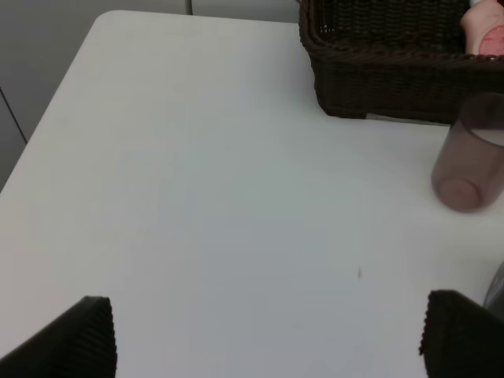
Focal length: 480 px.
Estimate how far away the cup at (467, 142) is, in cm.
45.4
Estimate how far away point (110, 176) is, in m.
0.475
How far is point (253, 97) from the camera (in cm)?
55.6
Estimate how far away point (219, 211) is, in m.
0.453
